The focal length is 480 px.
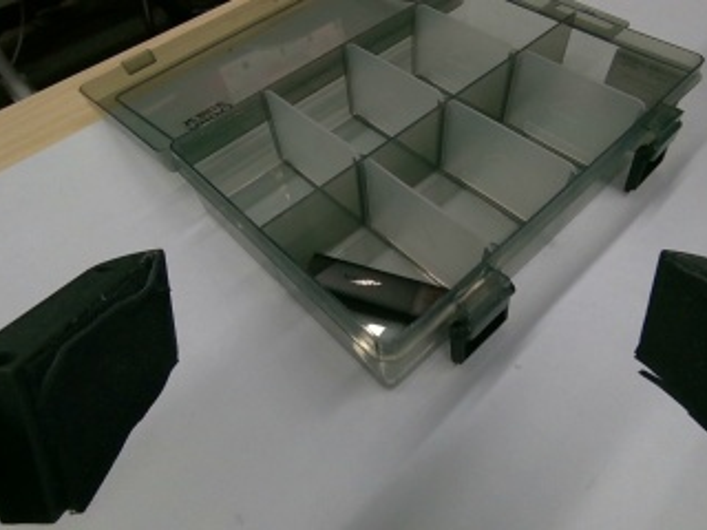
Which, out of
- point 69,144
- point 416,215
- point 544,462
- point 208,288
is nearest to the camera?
point 544,462

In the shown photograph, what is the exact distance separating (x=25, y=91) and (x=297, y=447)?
1610mm

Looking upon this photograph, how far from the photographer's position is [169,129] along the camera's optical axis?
262 millimetres

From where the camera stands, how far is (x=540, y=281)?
19.3 cm

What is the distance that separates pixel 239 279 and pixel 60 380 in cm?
14.6

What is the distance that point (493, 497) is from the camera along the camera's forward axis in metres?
0.15

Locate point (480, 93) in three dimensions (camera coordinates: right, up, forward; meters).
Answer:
(0.057, 0.077, 0.213)

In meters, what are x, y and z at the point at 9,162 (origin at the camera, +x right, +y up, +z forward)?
(-0.210, 0.063, 0.301)

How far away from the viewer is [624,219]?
20.7cm

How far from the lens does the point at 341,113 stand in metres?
0.27

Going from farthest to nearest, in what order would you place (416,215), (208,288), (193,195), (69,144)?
(69,144) > (193,195) > (208,288) > (416,215)

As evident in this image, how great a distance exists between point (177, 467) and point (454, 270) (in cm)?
11.9

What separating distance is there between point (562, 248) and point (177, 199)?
18.1 cm

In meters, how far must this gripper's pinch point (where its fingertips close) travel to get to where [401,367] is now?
0.06

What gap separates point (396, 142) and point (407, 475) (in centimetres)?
12.3

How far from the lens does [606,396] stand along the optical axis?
0.16 m

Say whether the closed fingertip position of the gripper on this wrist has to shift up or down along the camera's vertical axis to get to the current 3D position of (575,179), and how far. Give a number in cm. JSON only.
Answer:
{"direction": "up", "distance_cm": 3.2}

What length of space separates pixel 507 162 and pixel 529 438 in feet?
0.35

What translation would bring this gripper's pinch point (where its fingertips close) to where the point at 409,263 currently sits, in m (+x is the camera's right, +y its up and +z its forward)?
(0.009, 0.002, 0.091)

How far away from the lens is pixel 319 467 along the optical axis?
0.527 ft

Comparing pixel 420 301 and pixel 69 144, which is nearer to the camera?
pixel 420 301

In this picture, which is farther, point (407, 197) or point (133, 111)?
point (133, 111)

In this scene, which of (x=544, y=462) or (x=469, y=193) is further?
(x=469, y=193)

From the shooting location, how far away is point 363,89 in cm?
24.0

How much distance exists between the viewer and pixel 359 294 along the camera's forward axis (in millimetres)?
185

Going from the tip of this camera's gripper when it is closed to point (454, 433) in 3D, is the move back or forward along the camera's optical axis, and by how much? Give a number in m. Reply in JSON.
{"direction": "forward", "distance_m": 0.051}

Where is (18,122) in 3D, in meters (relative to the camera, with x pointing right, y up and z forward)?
(-0.220, 0.094, 0.324)
